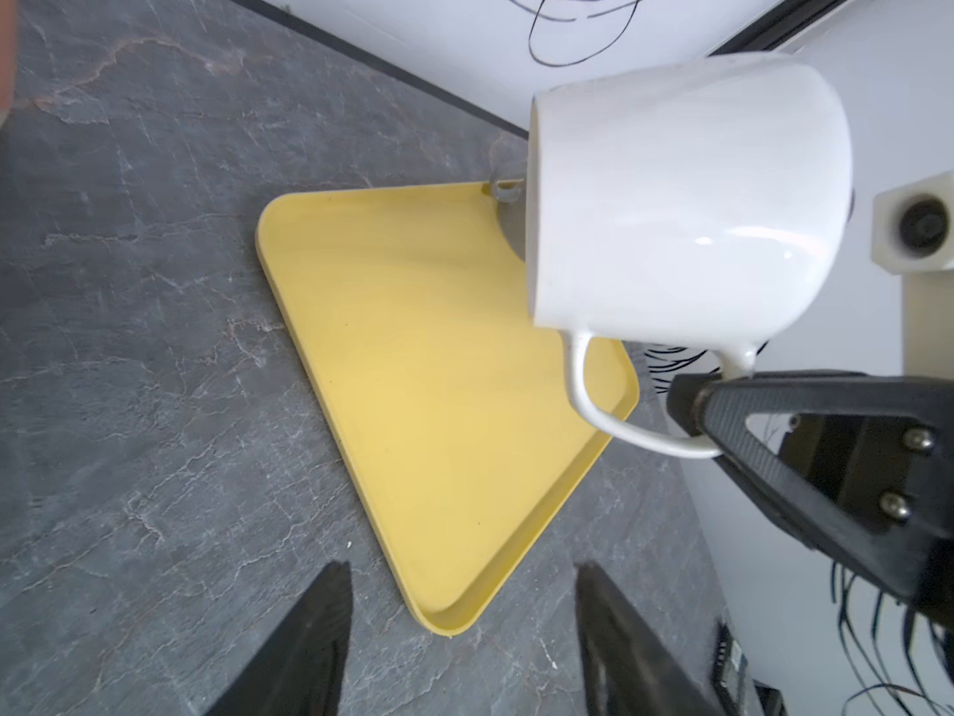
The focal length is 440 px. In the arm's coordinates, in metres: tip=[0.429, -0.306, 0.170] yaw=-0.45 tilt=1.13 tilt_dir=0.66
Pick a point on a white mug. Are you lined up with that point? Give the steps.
White mug: pixel (688, 181)
Going straight down, the gripper lands at: (209, 582)
Gap right in the picture ≈ 0.036 m
Gap up in the picture ≈ 0.093 m
Picture right, in the arm's axes = (cos(yaw), sin(yaw)) = (cos(-0.45), sin(-0.45)) = (0.900, -0.435)
Picture up, in the arm's axes = (-sin(yaw), cos(yaw)) = (0.435, 0.900)
Move = gap right × picture right + gap up × picture up = 0.036 × (0.900, -0.435) + 0.093 × (0.435, 0.900) = (0.073, 0.068) m
New position = tip + move = (0.429, -0.306) + (0.073, 0.068) = (0.502, -0.238) m
Distance to move = √(0.073² + 0.068²) = 0.100 m
Lined up (within 0.02 m)? 0.100 ≥ 0.02, so no
